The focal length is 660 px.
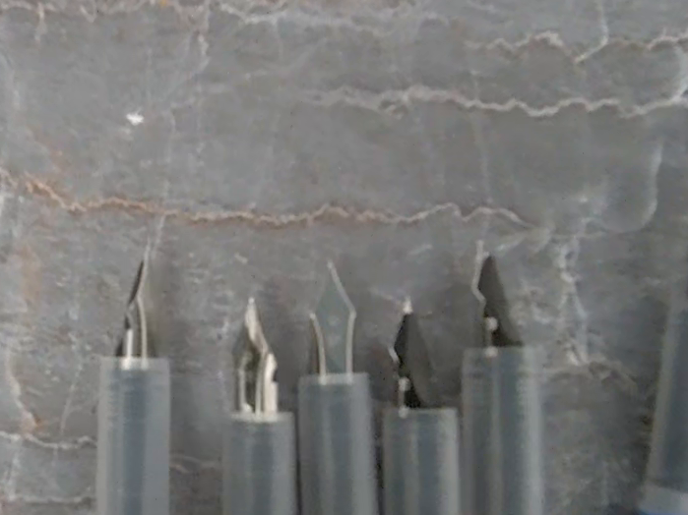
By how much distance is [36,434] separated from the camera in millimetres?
92

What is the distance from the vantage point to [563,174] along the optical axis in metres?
0.13

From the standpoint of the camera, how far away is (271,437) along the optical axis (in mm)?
101

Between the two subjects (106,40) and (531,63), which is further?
(531,63)

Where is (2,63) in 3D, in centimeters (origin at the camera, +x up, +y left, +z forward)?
(3.0, 5.3, 10.0)

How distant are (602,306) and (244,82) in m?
0.07

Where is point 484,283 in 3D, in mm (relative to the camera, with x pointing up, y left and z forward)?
(-4, -19, 114)

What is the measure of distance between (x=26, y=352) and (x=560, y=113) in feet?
0.31

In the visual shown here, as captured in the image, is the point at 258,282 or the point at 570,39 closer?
the point at 258,282

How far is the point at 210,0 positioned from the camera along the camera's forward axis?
0.11 metres

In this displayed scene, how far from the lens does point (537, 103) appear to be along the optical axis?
128mm

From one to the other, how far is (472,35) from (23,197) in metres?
0.08

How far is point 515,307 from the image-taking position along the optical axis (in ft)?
0.40

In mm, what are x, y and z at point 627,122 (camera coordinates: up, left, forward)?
(19, -42, 133)

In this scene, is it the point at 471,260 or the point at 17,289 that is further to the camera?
the point at 471,260

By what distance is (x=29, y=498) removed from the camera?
8.9 centimetres

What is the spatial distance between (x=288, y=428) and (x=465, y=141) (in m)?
0.05

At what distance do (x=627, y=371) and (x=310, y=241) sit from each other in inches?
2.13

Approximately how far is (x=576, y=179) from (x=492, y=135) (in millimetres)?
15

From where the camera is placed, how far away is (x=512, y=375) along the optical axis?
11.0 cm

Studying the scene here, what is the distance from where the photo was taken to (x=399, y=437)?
0.11 meters
